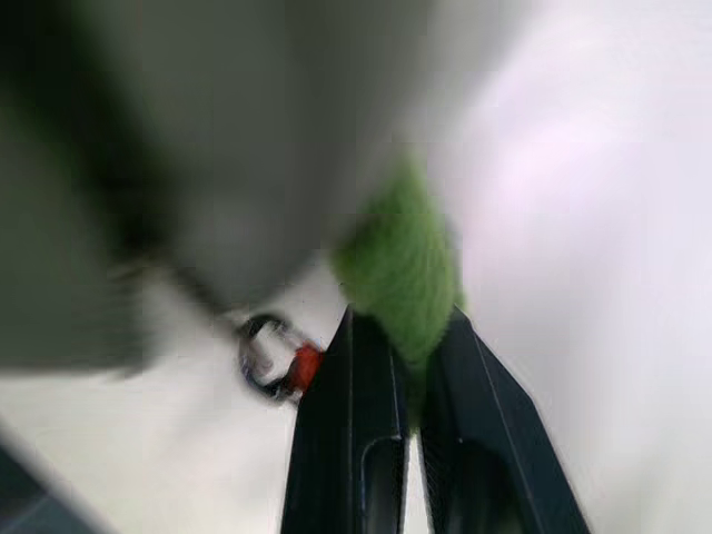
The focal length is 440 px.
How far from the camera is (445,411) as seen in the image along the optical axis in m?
0.064

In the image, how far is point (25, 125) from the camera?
0.283ft

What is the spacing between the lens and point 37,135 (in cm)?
8.7

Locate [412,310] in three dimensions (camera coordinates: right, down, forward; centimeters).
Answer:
(1.0, 0.7, 6.8)

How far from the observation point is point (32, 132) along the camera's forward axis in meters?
0.087

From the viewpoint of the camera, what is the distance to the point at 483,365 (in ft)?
0.224

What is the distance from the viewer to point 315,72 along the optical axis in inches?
3.75

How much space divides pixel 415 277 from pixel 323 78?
0.175ft

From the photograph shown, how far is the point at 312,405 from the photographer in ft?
0.204

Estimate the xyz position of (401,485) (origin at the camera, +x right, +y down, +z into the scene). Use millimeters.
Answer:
(8, 33, 65)

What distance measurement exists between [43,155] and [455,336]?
0.290 ft

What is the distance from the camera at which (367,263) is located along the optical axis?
0.070 metres

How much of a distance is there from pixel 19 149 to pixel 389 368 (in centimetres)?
8.5

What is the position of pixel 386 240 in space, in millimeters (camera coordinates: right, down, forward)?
(6, -4, 71)

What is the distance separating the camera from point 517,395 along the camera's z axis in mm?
67
